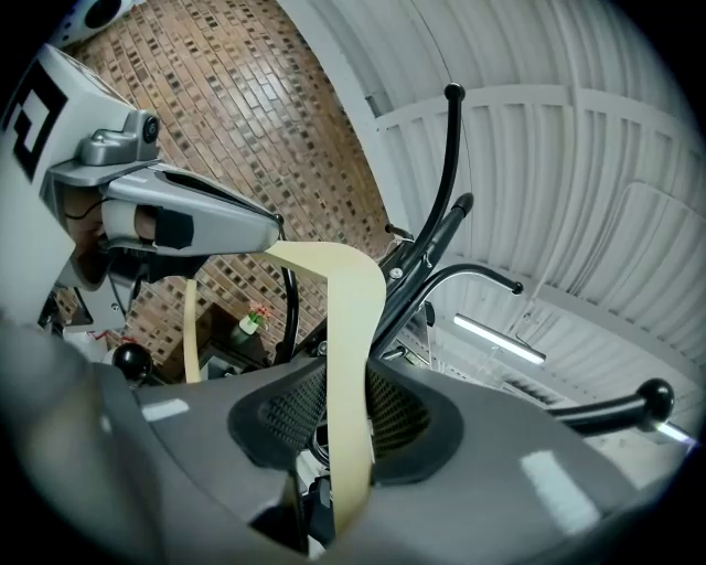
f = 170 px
[request] Say which is more distant from the camera: pixel (460, 360) or pixel (372, 287).
[reply] pixel (460, 360)
[request] pixel (437, 319) further than 4600 millimetres from cam
True or false?
[reply] false
[request] How far is pixel (437, 319) to pixel (460, 360)? No need to be exact. Spell it out.
[reply] one thousand five hundred sixty-five millimetres
